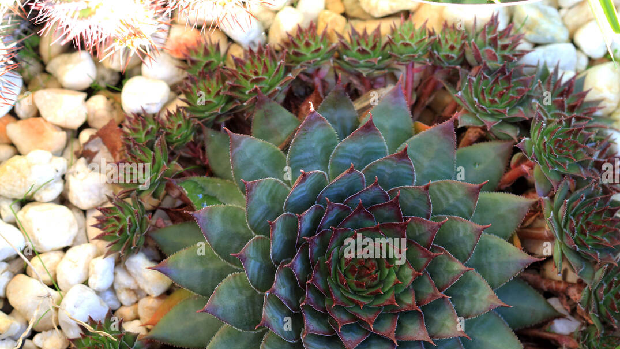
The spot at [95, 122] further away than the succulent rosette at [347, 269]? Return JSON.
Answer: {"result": true}
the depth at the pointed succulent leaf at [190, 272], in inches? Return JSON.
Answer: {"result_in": 13.3}
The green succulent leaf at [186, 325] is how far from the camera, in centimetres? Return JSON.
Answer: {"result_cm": 34.8}
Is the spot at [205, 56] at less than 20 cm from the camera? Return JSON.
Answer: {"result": false}
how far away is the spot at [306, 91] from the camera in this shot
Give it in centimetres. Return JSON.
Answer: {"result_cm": 39.0}
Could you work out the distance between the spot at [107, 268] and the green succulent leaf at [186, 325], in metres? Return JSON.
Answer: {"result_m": 0.045}
